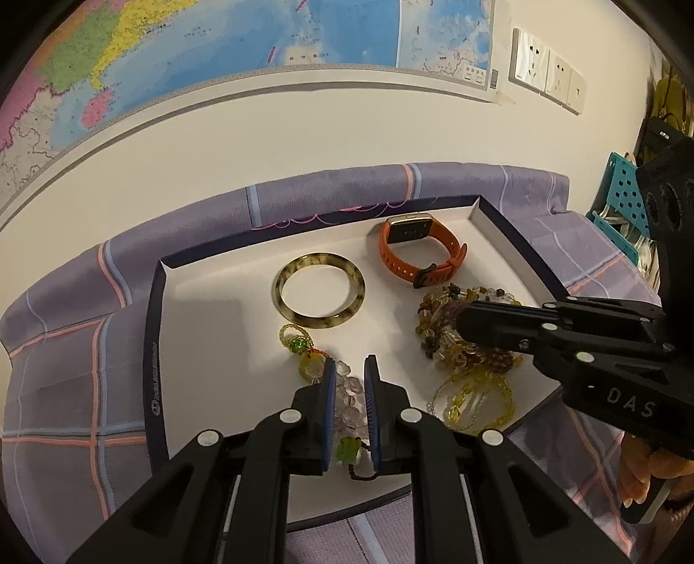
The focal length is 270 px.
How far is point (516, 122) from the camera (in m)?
0.264
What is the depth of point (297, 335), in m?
0.162
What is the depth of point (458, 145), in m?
0.272
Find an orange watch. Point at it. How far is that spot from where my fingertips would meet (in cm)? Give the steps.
Where the fingertips would meet: at (347, 368), depth ≈ 13.1 cm
Orange watch: at (417, 226), depth ≈ 21.1 cm
Ahead = object depth - fingertip depth = 21.1 - 13.1 = 8.0 cm
Right of the fingertips ≈ 5.9 cm
Down from the fingertips ≈ -9.6 cm
Total distance = √(ahead² + right² + down²) = √(8.0² + 5.9² + (-9.6)²) = 13.8 cm
